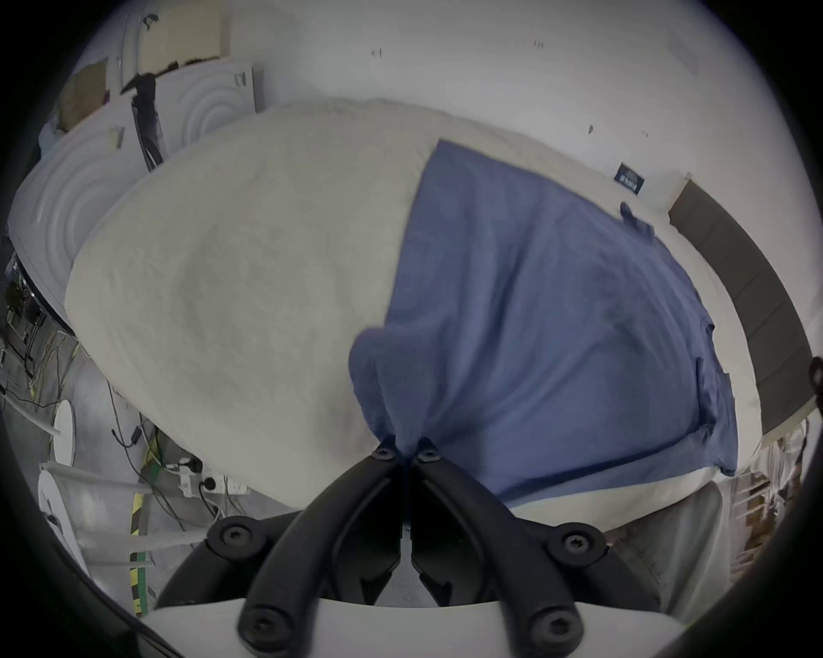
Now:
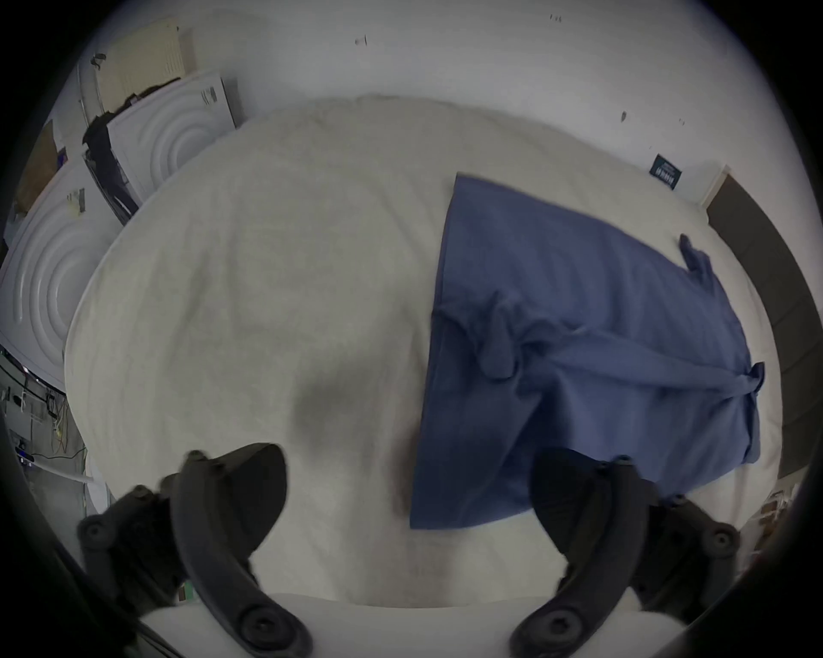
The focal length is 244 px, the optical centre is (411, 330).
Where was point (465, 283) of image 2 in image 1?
[443, 177]
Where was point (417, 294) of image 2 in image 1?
[415, 177]
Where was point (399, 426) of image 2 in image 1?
[404, 212]
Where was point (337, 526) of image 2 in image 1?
[357, 249]
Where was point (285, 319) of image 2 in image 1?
[335, 179]
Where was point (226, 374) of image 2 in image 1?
[288, 197]
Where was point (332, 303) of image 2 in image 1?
[365, 176]
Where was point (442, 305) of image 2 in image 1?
[429, 181]
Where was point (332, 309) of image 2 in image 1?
[365, 177]
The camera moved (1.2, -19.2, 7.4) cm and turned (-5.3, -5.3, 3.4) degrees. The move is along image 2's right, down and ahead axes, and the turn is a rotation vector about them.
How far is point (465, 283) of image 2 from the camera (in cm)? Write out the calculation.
Same point in image 1: (443, 177)
Lens distortion: too large to triangulate
Estimated depth: about 18.1 cm
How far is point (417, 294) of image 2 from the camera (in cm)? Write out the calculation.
Same point in image 1: (415, 177)
Lens distortion: too large to triangulate
Estimated depth: about 17.6 cm
